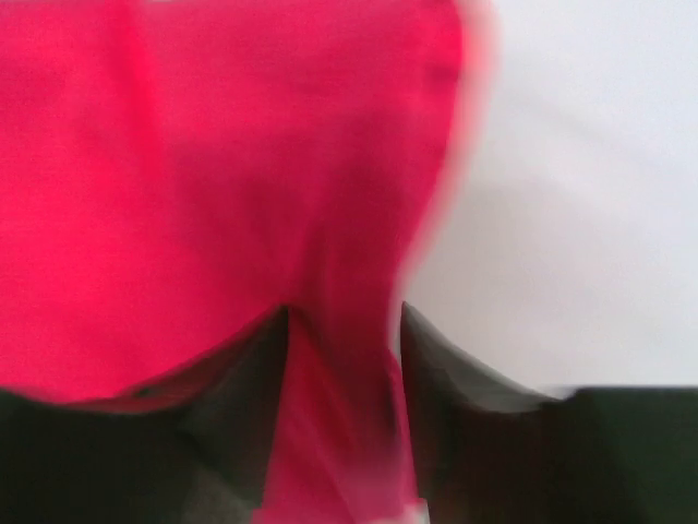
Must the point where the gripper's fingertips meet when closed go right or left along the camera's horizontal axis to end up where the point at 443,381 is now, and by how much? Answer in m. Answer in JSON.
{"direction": "right", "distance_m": 0.022}

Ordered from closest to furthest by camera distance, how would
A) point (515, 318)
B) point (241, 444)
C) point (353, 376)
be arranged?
1. point (241, 444)
2. point (353, 376)
3. point (515, 318)

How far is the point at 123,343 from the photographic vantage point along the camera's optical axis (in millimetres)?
148

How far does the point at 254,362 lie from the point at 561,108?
0.695 feet

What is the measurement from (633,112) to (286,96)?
0.164 meters

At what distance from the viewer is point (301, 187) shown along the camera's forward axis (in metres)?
0.144

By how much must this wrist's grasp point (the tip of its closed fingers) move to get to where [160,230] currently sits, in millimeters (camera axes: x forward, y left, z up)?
(4, 65, 29)

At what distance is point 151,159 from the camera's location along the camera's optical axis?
15.3cm

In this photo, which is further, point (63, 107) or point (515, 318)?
point (515, 318)

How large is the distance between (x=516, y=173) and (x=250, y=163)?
0.161 meters

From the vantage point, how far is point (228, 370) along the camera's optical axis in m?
0.087

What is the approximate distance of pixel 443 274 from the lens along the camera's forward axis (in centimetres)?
28.2

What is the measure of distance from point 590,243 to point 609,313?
3.6cm

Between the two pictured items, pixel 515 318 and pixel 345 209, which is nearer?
pixel 345 209

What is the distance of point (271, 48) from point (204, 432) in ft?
0.441

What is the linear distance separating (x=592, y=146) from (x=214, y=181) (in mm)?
183

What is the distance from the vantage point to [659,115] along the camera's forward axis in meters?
0.193

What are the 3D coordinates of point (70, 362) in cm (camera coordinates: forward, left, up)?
(14.5, 9.8, -3.5)

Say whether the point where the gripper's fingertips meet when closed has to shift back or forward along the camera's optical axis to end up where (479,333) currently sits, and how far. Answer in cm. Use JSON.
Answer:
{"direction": "forward", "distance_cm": 11.6}

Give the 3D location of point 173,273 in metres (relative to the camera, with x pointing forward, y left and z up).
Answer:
(0.152, 0.065, -0.005)

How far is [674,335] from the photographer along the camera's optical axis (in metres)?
0.193

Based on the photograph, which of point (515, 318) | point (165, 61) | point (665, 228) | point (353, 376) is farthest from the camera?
point (515, 318)

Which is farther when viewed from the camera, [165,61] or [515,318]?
[515,318]

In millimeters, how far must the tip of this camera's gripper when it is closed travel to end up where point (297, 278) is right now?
21

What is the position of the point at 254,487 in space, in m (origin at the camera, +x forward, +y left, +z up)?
(0.089, 0.022, -0.048)

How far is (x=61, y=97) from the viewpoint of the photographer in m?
0.156

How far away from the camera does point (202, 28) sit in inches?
5.92
